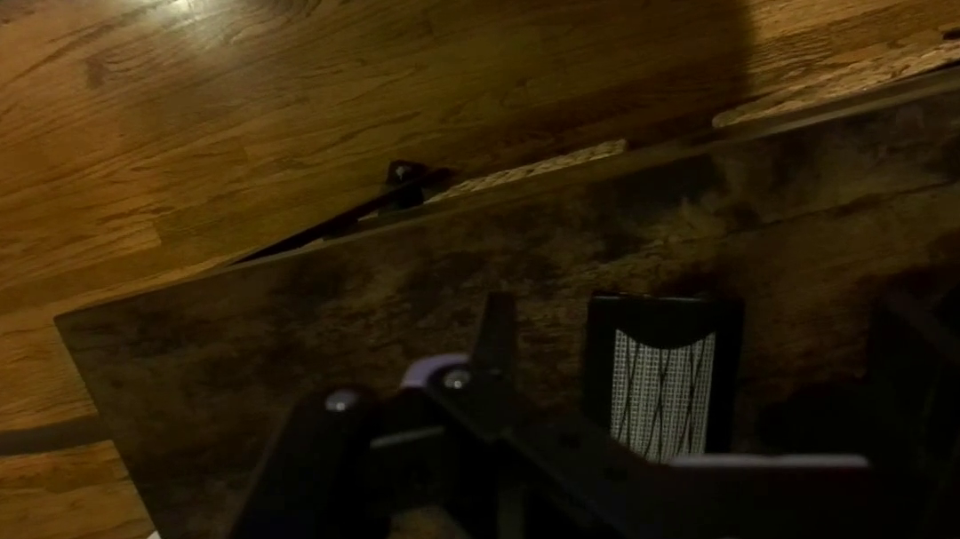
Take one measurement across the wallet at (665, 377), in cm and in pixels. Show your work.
Actual span: about 9.1 cm
Edge pixels: (583, 372), (734, 383)
Span in the image = sqrt((734 - 583)^2 + (383 - 372)^2) = 151 px
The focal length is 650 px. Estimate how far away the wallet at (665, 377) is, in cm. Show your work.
Depth = focal length * actual span / span in the image = 650 * 9.1 / 151 = 39.2 cm
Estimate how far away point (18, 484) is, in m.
1.515
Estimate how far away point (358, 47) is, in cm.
114.1
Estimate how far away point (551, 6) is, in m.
1.086
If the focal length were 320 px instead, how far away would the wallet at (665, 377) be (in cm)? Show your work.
Depth = focal length * actual span / span in the image = 320 * 9.1 / 151 = 19.3 cm
